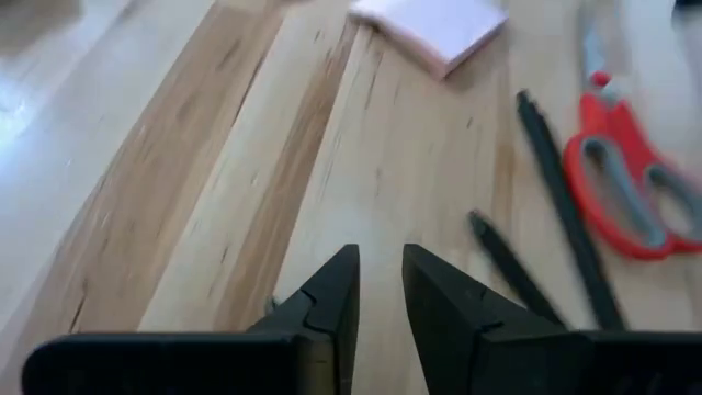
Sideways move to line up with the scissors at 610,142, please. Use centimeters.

right 12.6

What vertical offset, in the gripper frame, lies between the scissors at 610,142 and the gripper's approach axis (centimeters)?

up 2.1

